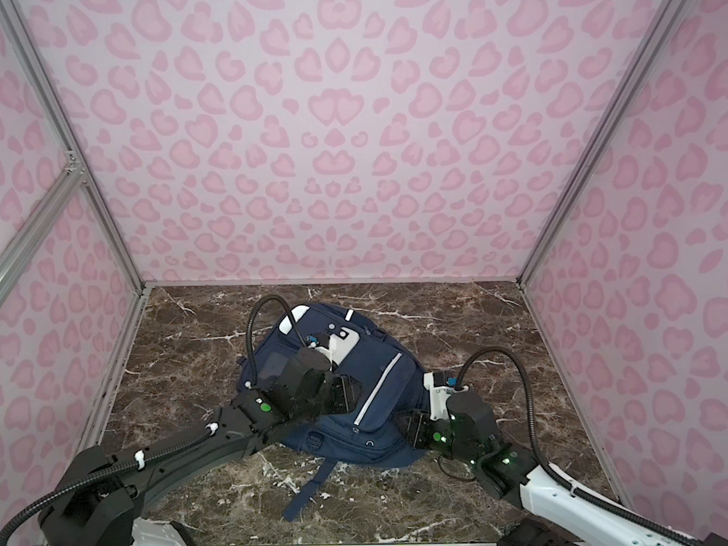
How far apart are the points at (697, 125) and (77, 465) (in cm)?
109.7
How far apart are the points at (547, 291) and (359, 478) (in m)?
0.785
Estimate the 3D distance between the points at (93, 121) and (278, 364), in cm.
67.8
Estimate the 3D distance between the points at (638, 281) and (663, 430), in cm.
30.3
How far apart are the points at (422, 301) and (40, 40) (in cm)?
105.7
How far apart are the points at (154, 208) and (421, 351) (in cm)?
80.1
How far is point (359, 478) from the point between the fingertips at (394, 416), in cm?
15.8
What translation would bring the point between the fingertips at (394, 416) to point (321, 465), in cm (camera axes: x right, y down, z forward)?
-14.9, 11.7, 4.7
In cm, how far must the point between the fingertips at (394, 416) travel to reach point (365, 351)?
19.8
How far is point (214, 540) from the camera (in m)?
0.790
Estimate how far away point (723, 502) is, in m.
0.688
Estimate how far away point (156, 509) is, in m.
0.828
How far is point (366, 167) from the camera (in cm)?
98.8
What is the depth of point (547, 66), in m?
0.823
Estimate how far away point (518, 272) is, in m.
1.258
